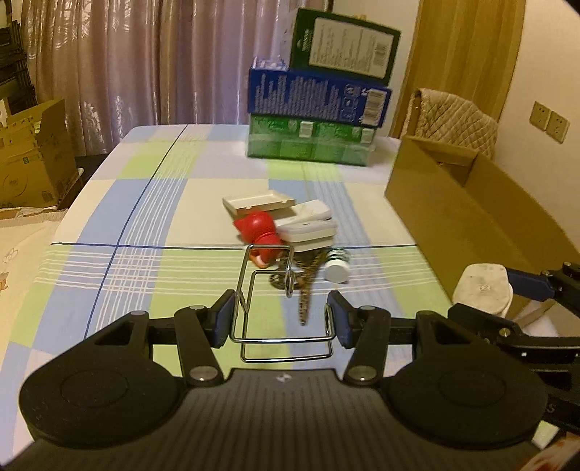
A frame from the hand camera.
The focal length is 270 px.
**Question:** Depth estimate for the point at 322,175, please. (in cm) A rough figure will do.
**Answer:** 52

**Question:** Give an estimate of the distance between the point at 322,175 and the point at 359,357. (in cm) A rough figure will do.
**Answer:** 48

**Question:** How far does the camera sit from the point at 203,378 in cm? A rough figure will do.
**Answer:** 6

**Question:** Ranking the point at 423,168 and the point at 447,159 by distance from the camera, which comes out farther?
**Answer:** point at 447,159

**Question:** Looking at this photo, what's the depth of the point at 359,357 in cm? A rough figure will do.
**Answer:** 7

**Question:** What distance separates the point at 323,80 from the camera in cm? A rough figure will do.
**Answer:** 44

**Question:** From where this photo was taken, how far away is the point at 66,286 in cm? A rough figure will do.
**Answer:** 26

